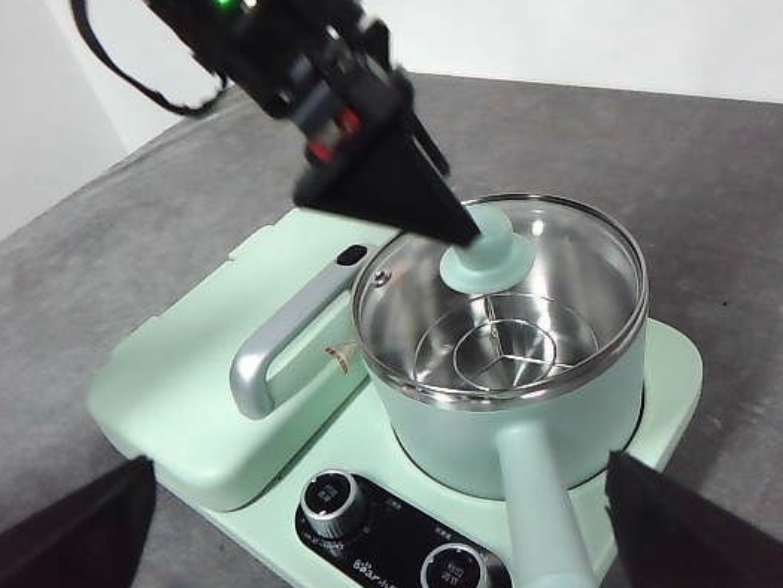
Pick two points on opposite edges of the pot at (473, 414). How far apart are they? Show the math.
Physical size ≈ 13.7 cm
Opposite edges: (382, 400), (639, 414)
Size in the image = sqrt((639 - 382)^2 + (414 - 400)^2) = 257 px
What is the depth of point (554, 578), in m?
0.264
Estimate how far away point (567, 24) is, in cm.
74.9
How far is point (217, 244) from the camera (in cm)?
73.2
